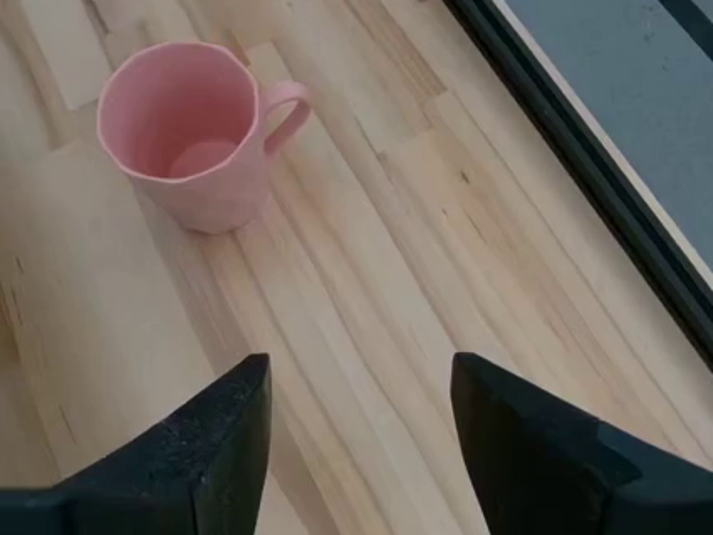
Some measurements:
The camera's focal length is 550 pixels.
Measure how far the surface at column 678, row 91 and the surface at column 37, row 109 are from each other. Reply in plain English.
Best guess: 151.1 centimetres.
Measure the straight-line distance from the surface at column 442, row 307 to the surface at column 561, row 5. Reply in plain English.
139.1 centimetres
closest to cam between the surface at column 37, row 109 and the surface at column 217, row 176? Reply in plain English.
The surface at column 217, row 176, I think.
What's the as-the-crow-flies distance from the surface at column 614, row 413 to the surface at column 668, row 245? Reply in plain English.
The distance is about 11.5 centimetres.
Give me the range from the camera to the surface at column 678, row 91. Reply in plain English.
About 143.5 centimetres.
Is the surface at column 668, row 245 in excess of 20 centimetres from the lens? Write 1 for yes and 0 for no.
1
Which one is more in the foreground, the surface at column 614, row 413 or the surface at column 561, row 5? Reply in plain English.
That would be the surface at column 614, row 413.
